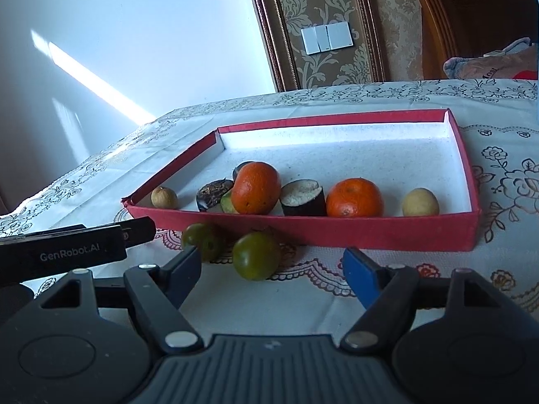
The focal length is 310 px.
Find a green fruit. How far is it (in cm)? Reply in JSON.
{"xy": [256, 253], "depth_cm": 19.8}
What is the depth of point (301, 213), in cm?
22.0
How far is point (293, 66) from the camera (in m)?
0.964
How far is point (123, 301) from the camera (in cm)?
7.9
